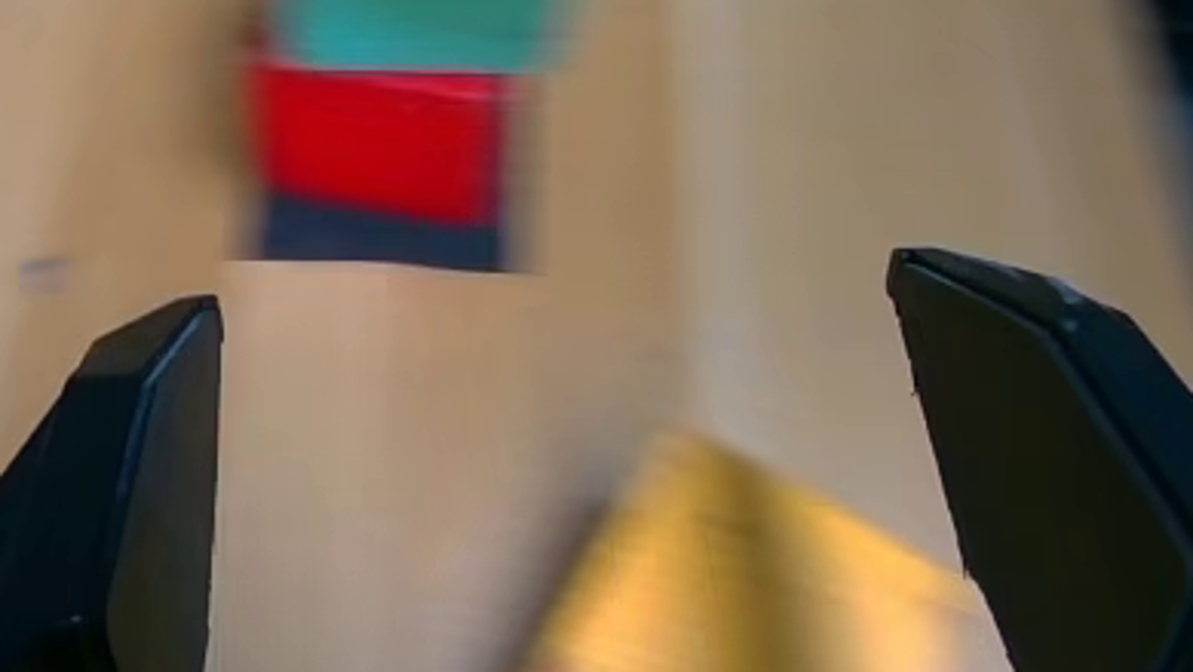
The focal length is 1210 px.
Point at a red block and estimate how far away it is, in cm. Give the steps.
Location: (366, 139)
Opposite edges: (256, 123), (500, 152)
Span in pixels = √((500 - 256)² + (152 - 123)²) = 246 px
True span ≈ 4.0 cm
Depth = focal length × true span / span in pixels = 1210 × 4.0 / 246 = 19.7 cm
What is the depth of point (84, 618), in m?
0.078
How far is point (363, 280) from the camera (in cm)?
21.0
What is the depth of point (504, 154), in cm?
22.4
